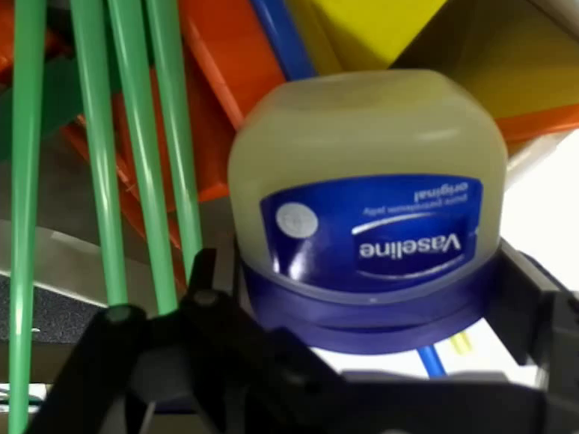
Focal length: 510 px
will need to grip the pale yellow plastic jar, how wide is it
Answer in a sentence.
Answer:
It's about 6.9 cm across.
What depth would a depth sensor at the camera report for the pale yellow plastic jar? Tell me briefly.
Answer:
12.0 cm or so.
